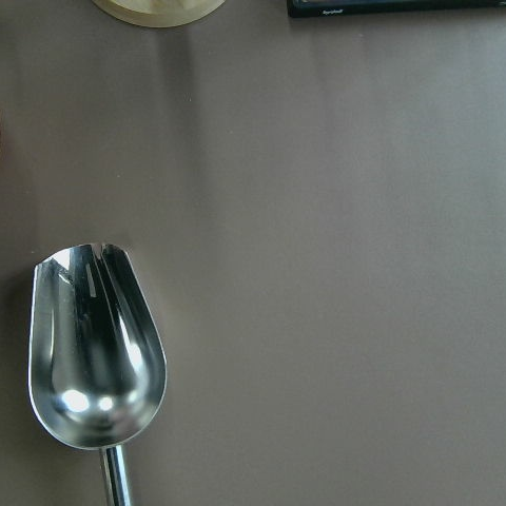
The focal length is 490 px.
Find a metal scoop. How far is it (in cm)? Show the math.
Position in the image: (96, 350)
Edges: (28, 375), (166, 375)
Size in pixels = 166 − 28 = 138 px
Actual size ≈ 9.8 cm
Depth = focal length × actual size / size in pixels = 490 × 9.8 / 138 = 34.8 cm
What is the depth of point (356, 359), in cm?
39.2
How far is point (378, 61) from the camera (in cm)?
39.8
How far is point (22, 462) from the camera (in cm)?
37.9
